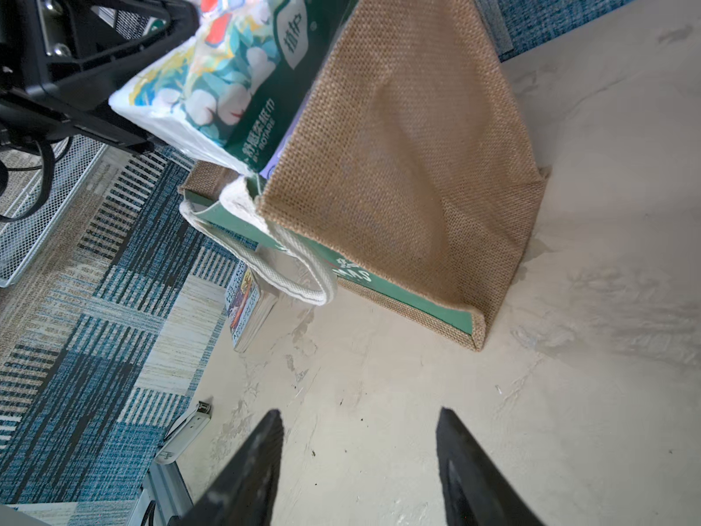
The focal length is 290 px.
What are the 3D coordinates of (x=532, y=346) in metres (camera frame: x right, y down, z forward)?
(0.152, 0.064, 0.242)

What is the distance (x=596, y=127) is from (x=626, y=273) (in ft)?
0.466

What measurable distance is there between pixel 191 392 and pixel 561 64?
917 millimetres

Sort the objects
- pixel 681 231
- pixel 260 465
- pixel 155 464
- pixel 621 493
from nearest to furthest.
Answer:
1. pixel 260 465
2. pixel 621 493
3. pixel 681 231
4. pixel 155 464

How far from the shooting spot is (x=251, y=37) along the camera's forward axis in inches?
5.54

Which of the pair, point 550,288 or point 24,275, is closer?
point 550,288

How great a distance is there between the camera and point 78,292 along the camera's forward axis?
611 millimetres

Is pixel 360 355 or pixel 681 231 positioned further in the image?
pixel 360 355

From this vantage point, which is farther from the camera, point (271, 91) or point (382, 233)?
point (382, 233)

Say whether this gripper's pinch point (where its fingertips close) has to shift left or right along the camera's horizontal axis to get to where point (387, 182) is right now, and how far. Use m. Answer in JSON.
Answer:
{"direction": "right", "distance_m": 0.021}

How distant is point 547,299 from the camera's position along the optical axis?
0.812 feet

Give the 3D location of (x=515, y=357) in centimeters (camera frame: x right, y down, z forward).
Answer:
(14.1, 7.5, 24.8)

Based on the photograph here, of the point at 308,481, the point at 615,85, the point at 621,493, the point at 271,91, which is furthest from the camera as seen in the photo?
the point at 308,481

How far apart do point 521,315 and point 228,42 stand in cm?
27.8

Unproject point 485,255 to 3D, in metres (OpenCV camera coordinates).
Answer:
(0.125, -0.006, 0.269)

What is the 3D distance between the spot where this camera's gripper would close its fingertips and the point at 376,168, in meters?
0.136

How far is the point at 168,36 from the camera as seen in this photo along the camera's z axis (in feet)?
0.576

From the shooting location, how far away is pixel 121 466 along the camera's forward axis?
663 mm

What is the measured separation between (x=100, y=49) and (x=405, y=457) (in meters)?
0.367

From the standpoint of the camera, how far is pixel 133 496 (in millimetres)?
677

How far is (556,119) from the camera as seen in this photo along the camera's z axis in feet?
1.001

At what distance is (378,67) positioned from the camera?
0.171 metres

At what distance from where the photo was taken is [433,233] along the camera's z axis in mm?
237

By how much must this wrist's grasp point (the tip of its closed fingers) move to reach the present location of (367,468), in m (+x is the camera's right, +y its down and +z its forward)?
(0.015, 0.147, 0.210)

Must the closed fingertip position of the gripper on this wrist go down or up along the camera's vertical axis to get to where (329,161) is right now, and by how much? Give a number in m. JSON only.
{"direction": "up", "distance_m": 0.100}

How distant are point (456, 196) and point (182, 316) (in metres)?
0.714

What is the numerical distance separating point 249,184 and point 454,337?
23.2cm
